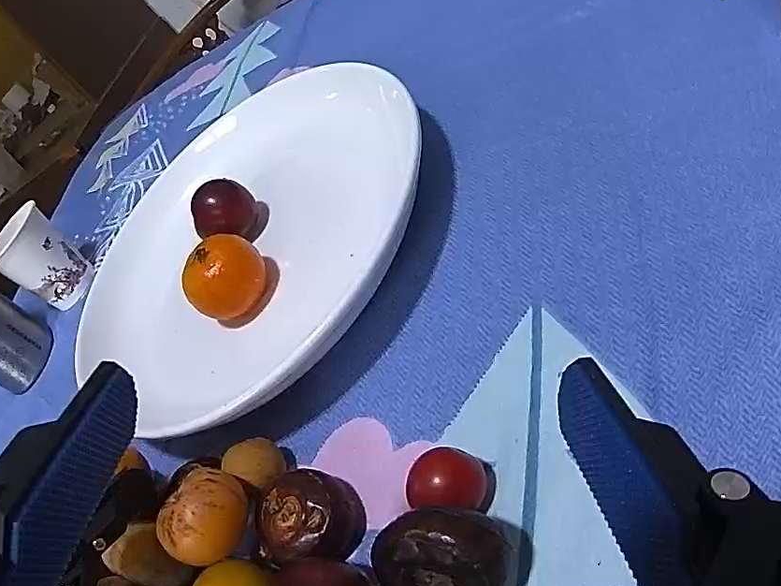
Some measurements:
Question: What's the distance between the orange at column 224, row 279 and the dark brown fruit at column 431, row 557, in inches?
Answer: ~7.0 in.

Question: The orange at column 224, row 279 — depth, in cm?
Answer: ~28.3 cm.

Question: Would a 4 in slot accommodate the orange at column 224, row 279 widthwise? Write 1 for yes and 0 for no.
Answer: 1

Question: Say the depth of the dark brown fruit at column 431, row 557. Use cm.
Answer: ~14.2 cm.

